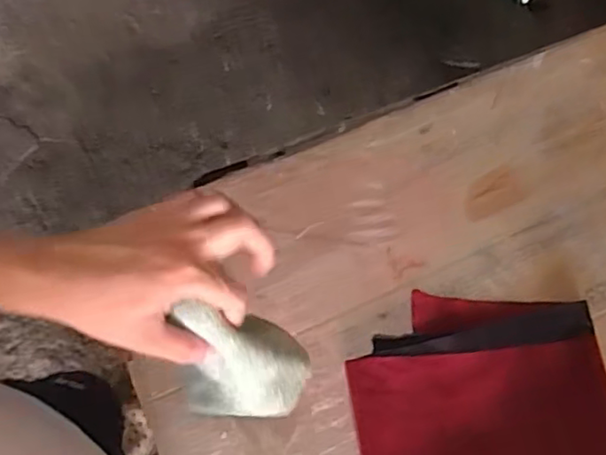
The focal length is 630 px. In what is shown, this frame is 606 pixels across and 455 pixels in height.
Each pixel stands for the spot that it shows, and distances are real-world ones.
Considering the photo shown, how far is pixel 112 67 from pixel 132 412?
2.949 ft

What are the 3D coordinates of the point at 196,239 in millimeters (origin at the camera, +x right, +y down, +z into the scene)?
(-69, 8, 405)

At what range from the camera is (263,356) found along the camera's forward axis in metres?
0.44

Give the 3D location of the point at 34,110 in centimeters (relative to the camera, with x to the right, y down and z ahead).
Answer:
(-70.3, -30.6, 165.4)

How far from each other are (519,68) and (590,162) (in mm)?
155

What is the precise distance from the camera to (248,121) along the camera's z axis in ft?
5.59

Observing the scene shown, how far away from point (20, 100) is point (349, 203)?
1.24m

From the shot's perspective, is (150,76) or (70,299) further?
(150,76)

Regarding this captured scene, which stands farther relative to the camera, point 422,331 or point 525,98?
point 525,98

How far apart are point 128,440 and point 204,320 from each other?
103.3 centimetres

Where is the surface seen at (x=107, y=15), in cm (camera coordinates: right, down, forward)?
(-55.9, -60.6, 180.6)

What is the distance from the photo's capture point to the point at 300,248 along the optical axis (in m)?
0.72

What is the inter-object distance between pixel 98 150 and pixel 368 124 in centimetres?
106.7

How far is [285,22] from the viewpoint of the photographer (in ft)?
5.74

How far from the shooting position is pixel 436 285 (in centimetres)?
71.5

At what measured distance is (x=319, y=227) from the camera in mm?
732

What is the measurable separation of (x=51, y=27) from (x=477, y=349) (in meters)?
1.66

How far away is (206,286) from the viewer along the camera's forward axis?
400mm

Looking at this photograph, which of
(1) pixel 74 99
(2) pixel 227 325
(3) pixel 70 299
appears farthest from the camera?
(1) pixel 74 99

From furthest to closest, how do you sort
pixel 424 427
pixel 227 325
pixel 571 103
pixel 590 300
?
pixel 571 103 > pixel 590 300 > pixel 424 427 > pixel 227 325

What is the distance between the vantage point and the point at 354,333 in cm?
68.9

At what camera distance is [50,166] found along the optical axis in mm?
1639

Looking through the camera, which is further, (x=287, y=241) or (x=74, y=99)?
(x=74, y=99)
